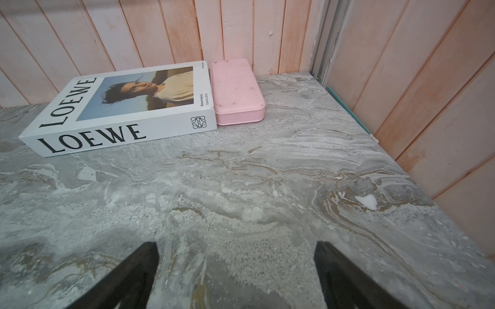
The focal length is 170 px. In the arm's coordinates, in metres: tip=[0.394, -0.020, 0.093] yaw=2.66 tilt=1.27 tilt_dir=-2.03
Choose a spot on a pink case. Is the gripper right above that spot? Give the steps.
Pink case: pixel (235, 91)
Where the gripper would land: (244, 286)
Error right in the image ≈ -0.009 m
Error up in the image ≈ 0.258 m
Image right, in the arm's axes = (cos(yaw), sin(yaw)) = (cos(2.66), sin(2.66)) = (-0.886, 0.463)
Image up, in the arm's axes = (-sin(yaw), cos(yaw)) = (-0.463, -0.886)
Move = error right × image right + error up × image up = -0.009 × (-0.886, 0.463) + 0.258 × (-0.463, -0.886) = (-0.111, -0.233) m
New position = tip + move = (0.394, -0.020) + (-0.111, -0.233) = (0.283, -0.253) m
Length of the move = √((-0.111)² + (-0.233)²) = 0.258 m
Lined up (within 0.02 m)? 0.258 ≥ 0.02, so no
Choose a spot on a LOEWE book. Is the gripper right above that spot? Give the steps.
LOEWE book: pixel (120, 107)
Where the gripper would land: (244, 286)
Error right in the image ≈ -0.191 m
Error up in the image ≈ 0.210 m
Image right, in the arm's axes = (cos(yaw), sin(yaw)) = (cos(2.66), sin(2.66)) = (-0.886, 0.463)
Image up, in the arm's axes = (-sin(yaw), cos(yaw)) = (-0.463, -0.886)
Move = error right × image right + error up × image up = -0.191 × (-0.886, 0.463) + 0.210 × (-0.463, -0.886) = (0.072, -0.274) m
New position = tip + move = (0.394, -0.020) + (0.072, -0.274) = (0.466, -0.294) m
Length of the move = √(0.072² + (-0.274)²) = 0.283 m
Lined up (within 0.02 m)? 0.283 ≥ 0.02, so no
